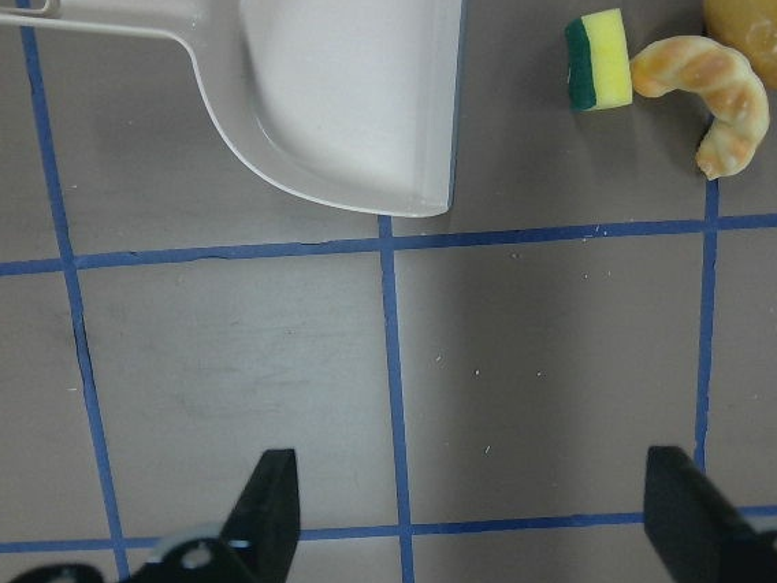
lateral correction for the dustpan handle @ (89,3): Left
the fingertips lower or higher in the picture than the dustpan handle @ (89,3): Lower
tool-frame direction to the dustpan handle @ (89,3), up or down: Up
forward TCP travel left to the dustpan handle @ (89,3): 24.1 cm
